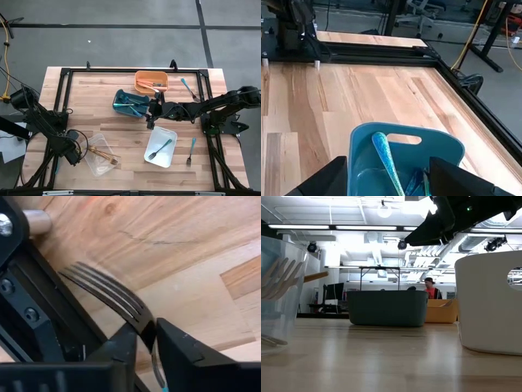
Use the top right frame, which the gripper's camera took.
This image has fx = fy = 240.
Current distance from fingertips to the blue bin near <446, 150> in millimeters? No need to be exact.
approximately 225 mm
